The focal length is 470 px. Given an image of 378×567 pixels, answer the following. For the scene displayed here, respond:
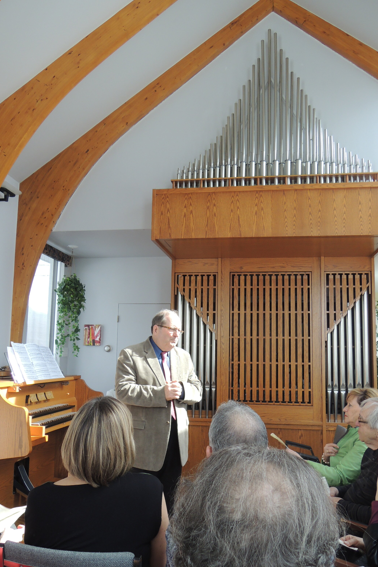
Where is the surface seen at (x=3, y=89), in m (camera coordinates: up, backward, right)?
(1.48, -3.69, -1.42)

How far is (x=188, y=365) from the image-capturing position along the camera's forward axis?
10.6 ft

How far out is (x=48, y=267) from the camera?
19.2ft

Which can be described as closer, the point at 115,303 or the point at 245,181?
the point at 245,181

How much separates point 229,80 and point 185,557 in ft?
16.9

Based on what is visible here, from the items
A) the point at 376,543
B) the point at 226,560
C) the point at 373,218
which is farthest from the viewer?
the point at 373,218

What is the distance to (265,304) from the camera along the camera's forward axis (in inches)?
192

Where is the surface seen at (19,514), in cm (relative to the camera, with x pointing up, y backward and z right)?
(-96, -195, -71)

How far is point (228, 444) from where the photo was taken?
166 cm

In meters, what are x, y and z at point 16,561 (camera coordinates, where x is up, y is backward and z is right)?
(-0.72, -1.21, -0.45)

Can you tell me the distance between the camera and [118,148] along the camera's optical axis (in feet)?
17.3

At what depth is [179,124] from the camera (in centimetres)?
519

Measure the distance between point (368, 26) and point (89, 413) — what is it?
461cm

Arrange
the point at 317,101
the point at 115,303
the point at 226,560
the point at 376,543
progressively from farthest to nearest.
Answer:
the point at 115,303
the point at 317,101
the point at 376,543
the point at 226,560

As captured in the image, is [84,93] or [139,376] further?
[84,93]

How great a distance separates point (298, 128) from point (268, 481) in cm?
452

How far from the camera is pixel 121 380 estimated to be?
2926 millimetres

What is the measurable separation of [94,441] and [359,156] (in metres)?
4.26

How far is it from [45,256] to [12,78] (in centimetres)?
245

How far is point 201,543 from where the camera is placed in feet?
2.58

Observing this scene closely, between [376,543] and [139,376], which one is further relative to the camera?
[139,376]

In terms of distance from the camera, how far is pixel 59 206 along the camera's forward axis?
5.04 m

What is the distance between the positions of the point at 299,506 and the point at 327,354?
411cm
